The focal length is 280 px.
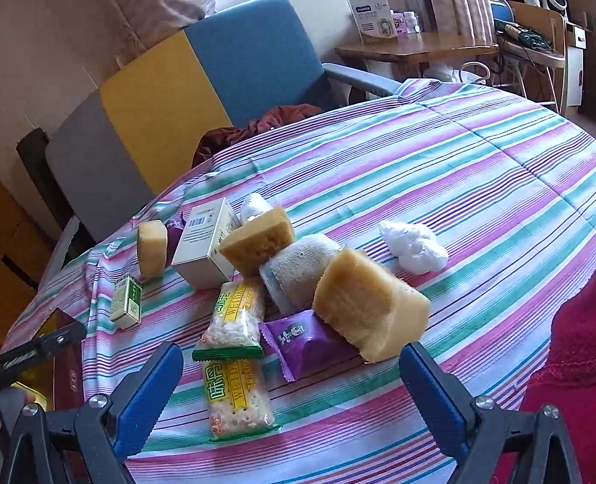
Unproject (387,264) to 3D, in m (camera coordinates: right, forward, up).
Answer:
(0.084, 0.251, -0.020)

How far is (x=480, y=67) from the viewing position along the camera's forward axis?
652mm

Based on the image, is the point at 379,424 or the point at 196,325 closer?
the point at 379,424

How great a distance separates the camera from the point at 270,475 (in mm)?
149

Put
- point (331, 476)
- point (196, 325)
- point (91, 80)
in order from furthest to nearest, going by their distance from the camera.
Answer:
point (91, 80) → point (196, 325) → point (331, 476)

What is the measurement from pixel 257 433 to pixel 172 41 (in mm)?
1077

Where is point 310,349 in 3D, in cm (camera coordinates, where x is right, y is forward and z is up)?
(1.0, 18.8, -7.7)

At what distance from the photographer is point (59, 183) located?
2.665ft

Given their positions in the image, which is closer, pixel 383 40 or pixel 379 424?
pixel 379 424

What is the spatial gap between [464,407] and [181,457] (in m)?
0.233

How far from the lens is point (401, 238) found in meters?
0.226

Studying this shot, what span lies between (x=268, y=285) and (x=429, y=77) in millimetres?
985

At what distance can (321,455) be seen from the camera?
0.499 feet

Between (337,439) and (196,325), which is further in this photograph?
(196,325)

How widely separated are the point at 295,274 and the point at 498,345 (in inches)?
7.06

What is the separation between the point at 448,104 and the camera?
0.426 m

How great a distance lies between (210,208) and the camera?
323mm

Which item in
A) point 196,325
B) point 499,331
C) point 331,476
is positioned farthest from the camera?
point 196,325

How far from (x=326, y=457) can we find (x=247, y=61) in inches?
39.78

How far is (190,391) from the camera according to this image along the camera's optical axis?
21.8cm

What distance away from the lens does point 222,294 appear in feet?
0.802

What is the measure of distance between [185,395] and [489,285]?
0.296 m

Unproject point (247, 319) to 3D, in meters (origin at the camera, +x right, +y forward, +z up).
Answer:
(-0.040, 0.208, -0.060)
